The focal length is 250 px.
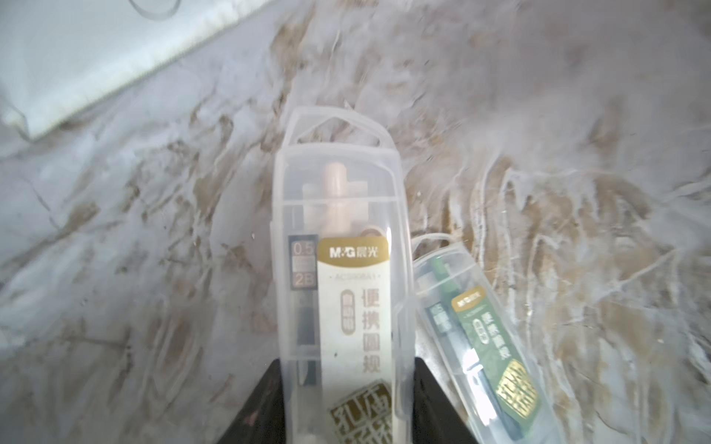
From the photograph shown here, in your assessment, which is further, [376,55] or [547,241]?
[376,55]

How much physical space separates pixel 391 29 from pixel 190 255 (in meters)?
0.22

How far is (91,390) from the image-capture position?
13.8cm

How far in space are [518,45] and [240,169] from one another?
242 millimetres

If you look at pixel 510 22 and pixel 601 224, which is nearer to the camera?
pixel 601 224

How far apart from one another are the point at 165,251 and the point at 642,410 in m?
0.32

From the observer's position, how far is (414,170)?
17.9 cm

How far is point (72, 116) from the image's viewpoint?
0.17 metres

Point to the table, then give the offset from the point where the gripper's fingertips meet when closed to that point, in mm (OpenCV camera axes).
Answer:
[577,231], offset (162, -50, 83)

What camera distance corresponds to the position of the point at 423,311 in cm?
15.3

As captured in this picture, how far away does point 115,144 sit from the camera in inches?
6.58

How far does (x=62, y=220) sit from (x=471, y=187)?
0.879ft

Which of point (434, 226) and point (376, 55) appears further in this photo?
point (376, 55)

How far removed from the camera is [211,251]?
0.518ft

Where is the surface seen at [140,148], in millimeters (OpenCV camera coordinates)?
(-142, -52, 168)

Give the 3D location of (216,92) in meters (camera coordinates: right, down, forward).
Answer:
(-0.097, -0.093, 0.180)

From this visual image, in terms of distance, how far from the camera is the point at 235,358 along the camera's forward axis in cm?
14.7

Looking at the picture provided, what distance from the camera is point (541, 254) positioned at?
173 mm
